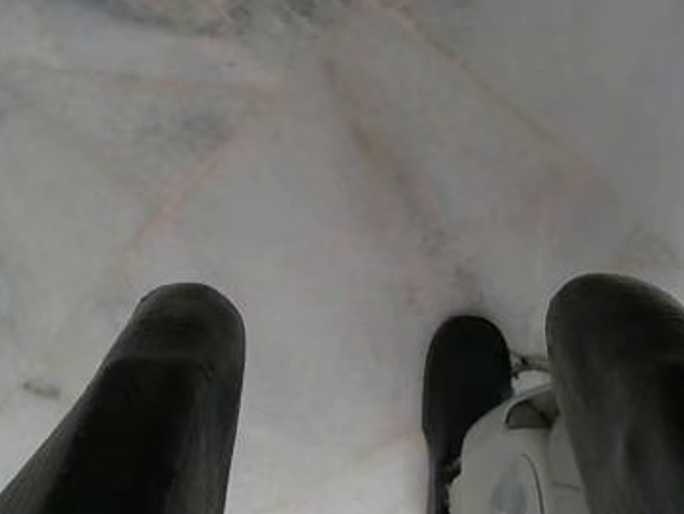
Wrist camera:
Order the point at [546, 118] and the point at [170, 489] by distance to the camera: which is closest?
1. the point at [546, 118]
2. the point at [170, 489]
-> 2
Which of the two, the point at [372, 470] or the point at [544, 426], is further from the camera?
1. the point at [372, 470]
2. the point at [544, 426]
-> 1
What is the depth value of the point at [81, 60]?
1. 32 centimetres
2. 67 centimetres
-> 2
From where this photo was taken, how far away is the point at [403, 335]?
1. 65 centimetres
2. 38 centimetres
-> 1
Estimate how far from the lens the point at [303, 422] is.
1. 120 centimetres
2. 65 centimetres
-> 2
How far is the point at [546, 118] to the point at [303, 422]?
1. 31 centimetres
2. 15 centimetres
3. 65 centimetres
4. 7 centimetres
-> 1
